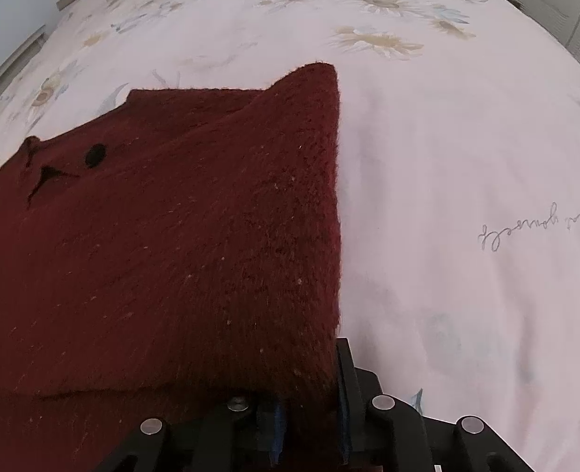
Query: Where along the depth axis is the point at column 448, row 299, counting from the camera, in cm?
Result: 12.0 centimetres
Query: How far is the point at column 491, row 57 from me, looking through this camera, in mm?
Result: 211 millimetres
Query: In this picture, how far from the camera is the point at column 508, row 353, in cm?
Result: 10.4 centimetres
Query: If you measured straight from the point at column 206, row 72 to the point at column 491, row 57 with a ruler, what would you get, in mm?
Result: 290 millimetres
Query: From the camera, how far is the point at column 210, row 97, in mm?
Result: 183 millimetres
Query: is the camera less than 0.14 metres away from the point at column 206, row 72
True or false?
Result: False
